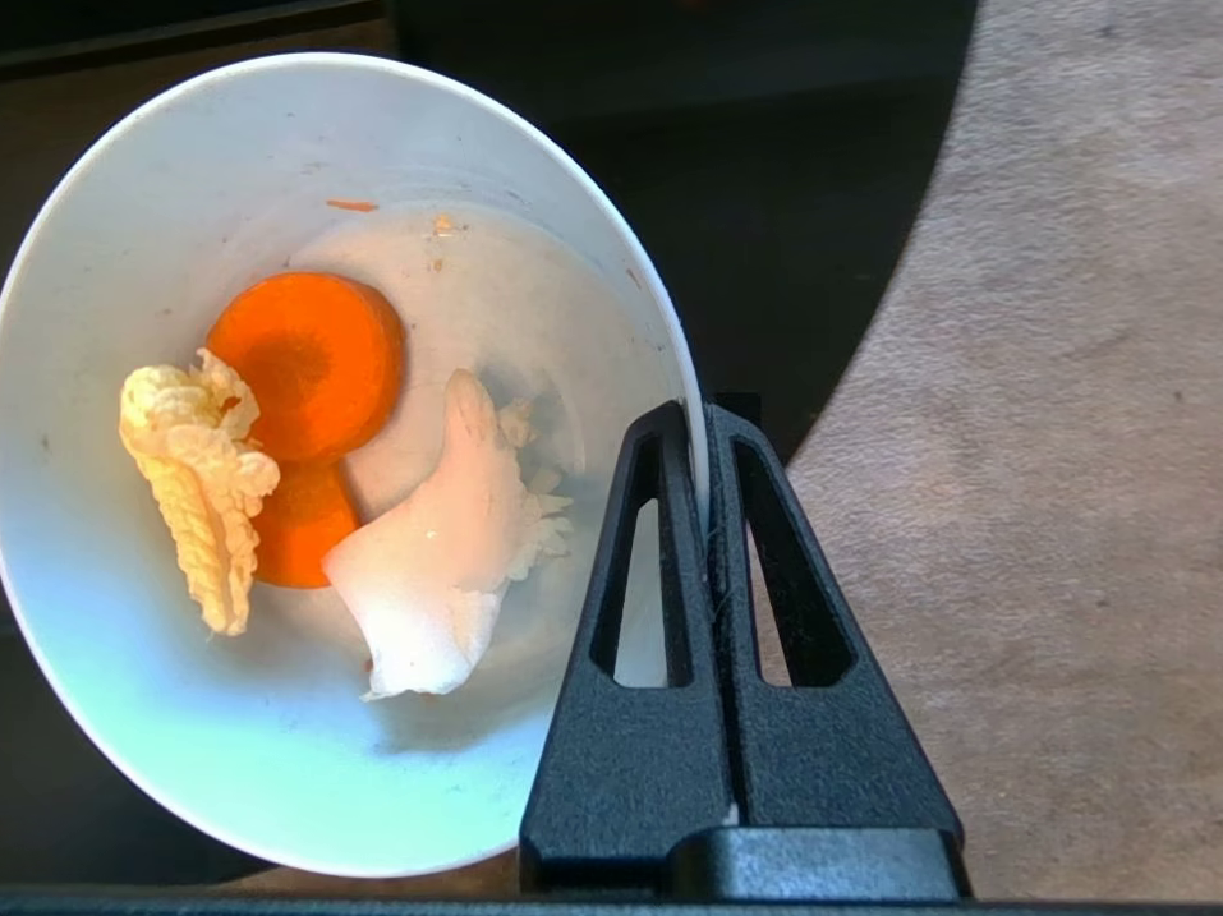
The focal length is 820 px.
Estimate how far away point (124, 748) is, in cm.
13.3
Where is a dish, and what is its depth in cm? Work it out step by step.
Pixel: (192, 765)
Opposite edges: (134, 781), (508, 111)
Size in pixels = √((508 - 134)² + (781 - 111)²) = 767 px
Actual size ≈ 12.0 cm
Depth = focal length × actual size / size in pixels = 820 × 12.0 / 767 = 12.8 cm
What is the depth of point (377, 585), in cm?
15.6
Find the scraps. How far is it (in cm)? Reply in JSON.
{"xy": [307, 368], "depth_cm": 15.9}
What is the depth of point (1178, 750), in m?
0.727
